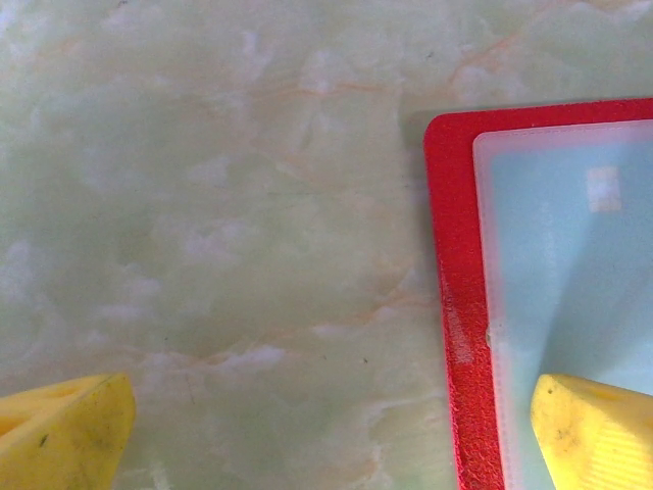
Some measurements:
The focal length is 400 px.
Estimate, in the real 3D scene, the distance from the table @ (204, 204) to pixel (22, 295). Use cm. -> 5.1cm
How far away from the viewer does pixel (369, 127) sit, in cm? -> 10.4cm
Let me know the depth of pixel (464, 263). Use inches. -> 3.9in
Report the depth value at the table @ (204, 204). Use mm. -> 102mm
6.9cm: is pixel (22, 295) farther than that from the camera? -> Yep
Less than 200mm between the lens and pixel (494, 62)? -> Yep
